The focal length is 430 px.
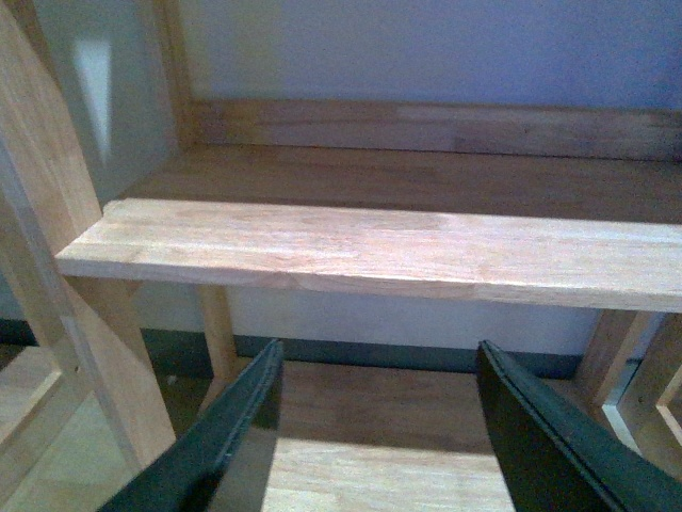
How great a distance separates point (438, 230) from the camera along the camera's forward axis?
350 millimetres

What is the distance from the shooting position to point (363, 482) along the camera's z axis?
580 millimetres

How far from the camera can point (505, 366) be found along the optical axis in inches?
3.42

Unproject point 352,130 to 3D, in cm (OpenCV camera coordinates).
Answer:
(1.3, -15.9, 51.7)

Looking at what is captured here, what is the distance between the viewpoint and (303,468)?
596 mm

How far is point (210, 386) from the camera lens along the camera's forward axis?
0.725 metres

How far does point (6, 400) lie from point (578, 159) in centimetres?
93.0

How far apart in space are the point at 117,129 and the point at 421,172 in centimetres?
37.9

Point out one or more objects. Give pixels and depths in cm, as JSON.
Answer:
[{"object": "bare wooden shelf board", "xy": [372, 250], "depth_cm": 32.2}]

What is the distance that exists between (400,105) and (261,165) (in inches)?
6.99

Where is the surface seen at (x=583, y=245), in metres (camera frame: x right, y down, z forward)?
(0.190, -0.012, 0.330)

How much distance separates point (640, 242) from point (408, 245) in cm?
18.6

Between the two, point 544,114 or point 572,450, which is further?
point 544,114

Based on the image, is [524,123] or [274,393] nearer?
[274,393]

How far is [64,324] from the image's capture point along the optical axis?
34.7 cm

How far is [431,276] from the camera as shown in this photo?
29.2 cm

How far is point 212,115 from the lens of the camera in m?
0.528

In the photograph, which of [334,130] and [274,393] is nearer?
[274,393]
